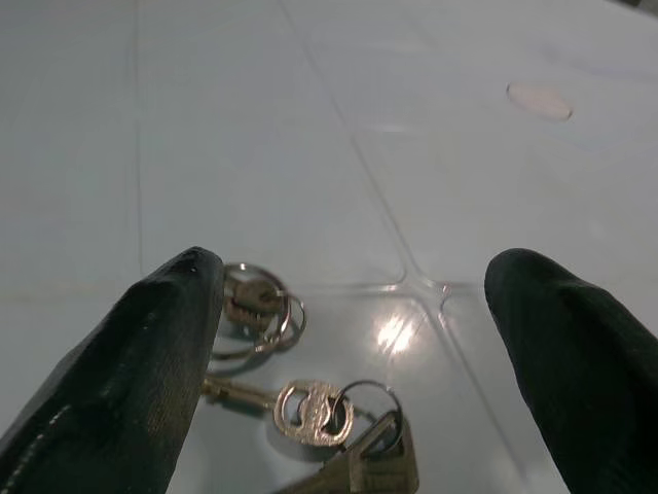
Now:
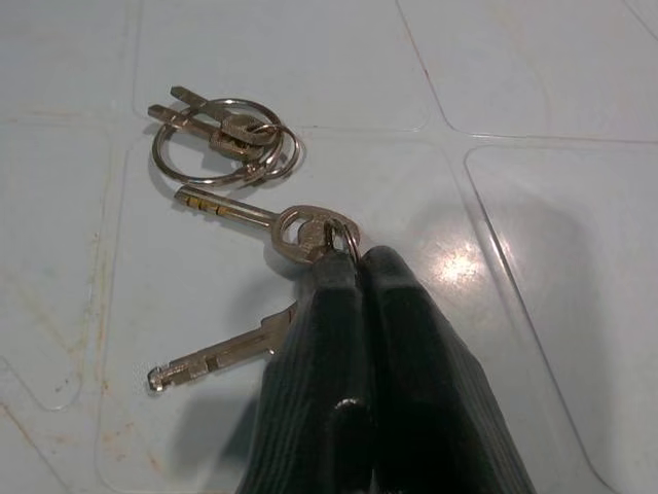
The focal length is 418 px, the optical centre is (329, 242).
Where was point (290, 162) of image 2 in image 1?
[301, 328]
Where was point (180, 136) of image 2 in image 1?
hidden
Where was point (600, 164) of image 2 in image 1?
hidden
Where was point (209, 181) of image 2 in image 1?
[226, 352]
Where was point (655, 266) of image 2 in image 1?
hidden
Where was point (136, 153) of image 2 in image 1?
hidden
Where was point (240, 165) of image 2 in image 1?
[251, 330]
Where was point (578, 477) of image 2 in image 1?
out of view
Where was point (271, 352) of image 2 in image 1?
out of view
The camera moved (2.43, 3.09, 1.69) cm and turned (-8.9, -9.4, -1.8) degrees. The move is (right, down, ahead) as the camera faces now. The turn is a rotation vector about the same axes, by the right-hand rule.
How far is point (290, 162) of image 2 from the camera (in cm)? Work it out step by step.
In image 1: (301, 328)
Lens distortion: small
Without the rotation = (301, 328) rotated by (8.9, 9.4, 1.8) degrees = (368, 262)
Disparity in y = 262 - 162 = 100 px
Pixels from centre = 262 - 242 = 20 px
Depth = (focal length * move down - pixels from centre * move ahead) / disparity = (418 * 3.09 - 20 * 1.69) / 100 = (1291.62 - 33.8) / 100 = 1257.82 / 100 = 12.6 cm
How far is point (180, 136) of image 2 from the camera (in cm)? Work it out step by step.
In image 1: hidden, so can't triangulate
Depth ≈ 13.4 cm
